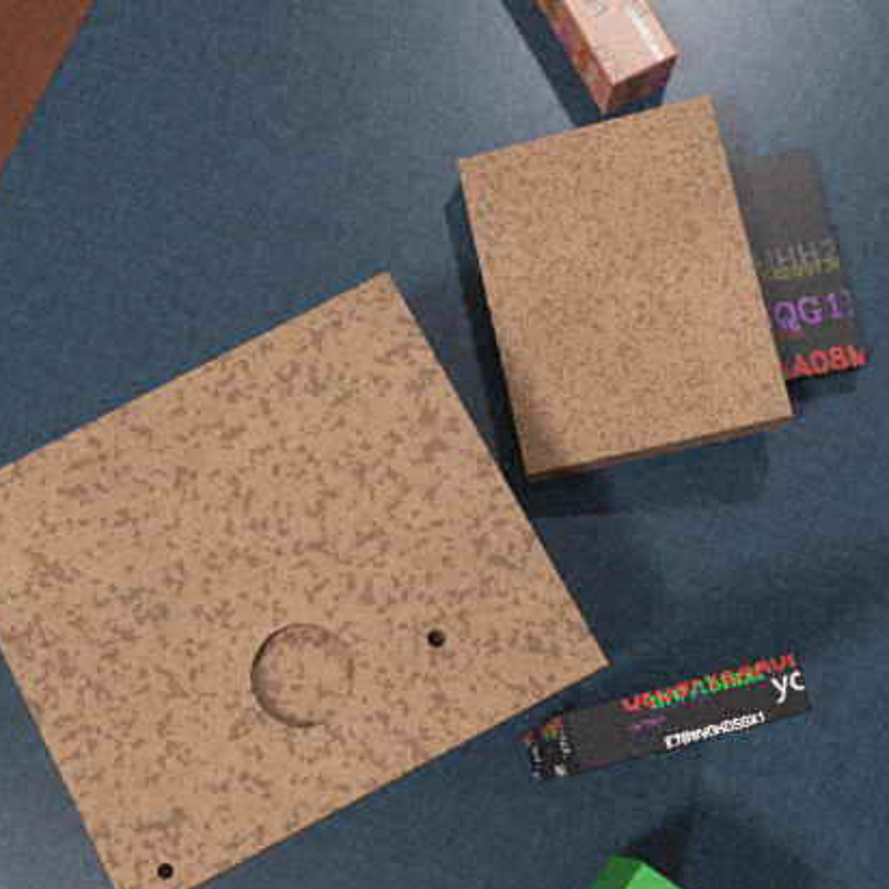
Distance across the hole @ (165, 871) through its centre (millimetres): 6
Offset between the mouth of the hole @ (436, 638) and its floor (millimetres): 9
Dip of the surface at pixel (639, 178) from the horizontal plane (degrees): 9
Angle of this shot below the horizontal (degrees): 76
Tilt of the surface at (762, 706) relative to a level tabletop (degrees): 0
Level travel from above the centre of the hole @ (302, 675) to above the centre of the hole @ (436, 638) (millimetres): 46
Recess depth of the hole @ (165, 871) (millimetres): 8
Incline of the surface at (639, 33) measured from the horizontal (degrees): 0
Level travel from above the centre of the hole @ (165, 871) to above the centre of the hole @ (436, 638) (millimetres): 118
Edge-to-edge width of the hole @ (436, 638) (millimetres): 6
